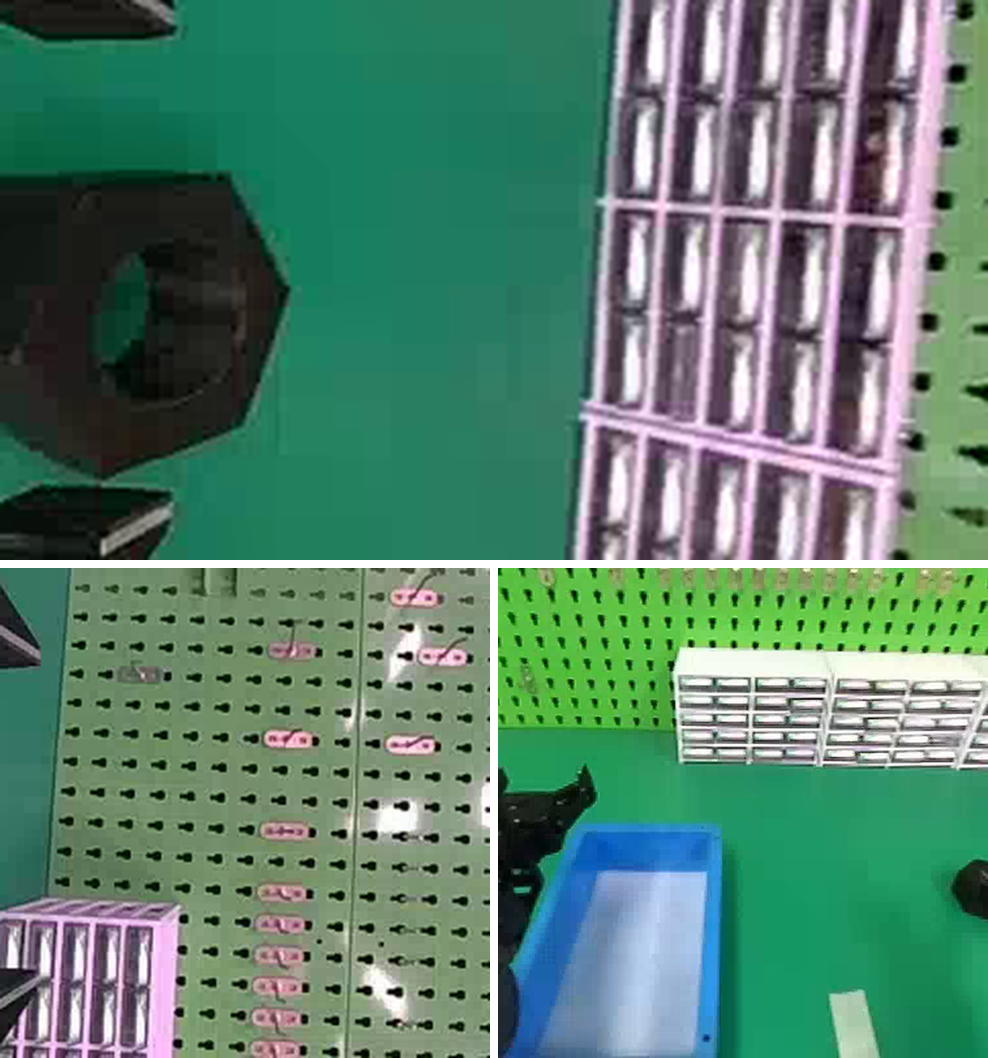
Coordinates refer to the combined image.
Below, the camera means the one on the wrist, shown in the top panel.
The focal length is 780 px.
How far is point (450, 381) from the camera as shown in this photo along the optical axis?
1.509ft

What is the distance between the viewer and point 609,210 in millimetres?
600

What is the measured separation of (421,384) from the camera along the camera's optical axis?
1.425ft

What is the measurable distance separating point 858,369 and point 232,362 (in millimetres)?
413

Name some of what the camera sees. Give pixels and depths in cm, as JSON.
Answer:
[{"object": "black hexagonal nut", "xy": [26, 273], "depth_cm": 21.3}]

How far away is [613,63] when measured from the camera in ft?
1.95

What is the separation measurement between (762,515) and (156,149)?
0.46 meters

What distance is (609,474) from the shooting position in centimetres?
60.8

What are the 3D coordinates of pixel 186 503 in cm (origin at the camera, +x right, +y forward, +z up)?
(-12.0, 31.2, -8.8)

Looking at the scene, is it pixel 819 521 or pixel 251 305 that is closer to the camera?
pixel 251 305

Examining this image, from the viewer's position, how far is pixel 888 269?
492 millimetres

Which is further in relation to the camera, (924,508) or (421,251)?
(924,508)

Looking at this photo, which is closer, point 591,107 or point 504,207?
point 504,207

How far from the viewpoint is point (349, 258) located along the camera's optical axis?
375 mm

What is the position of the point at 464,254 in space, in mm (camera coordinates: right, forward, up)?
(-16, 459, 15)

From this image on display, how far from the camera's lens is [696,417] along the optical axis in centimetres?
57.2

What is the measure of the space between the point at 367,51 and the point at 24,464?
8.78 inches

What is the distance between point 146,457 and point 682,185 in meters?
0.43
